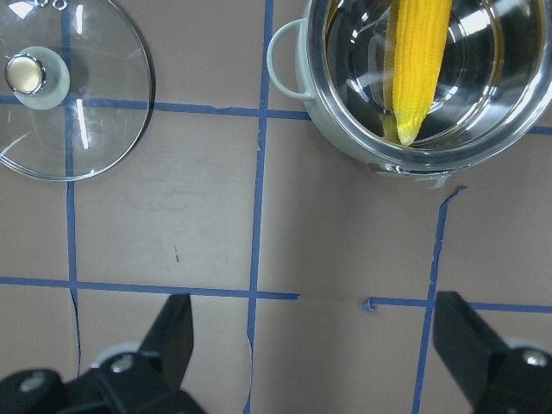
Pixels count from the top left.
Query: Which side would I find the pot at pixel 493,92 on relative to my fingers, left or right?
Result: right
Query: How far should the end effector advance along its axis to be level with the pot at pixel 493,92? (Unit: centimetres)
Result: 31 centimetres
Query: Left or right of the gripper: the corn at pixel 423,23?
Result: right
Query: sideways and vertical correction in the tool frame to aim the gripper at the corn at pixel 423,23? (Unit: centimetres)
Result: 12 centimetres to the right, 17 centimetres up
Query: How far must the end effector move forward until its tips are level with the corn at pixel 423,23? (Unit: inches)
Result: 11 inches
